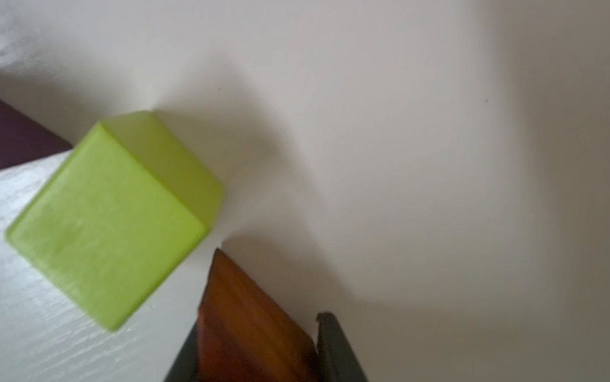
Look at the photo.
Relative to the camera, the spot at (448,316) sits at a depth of 4.6 inches.
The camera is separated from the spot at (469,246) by 4.4 inches.
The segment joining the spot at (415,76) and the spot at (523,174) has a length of 1.7 inches.
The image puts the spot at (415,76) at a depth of 3.7 inches.
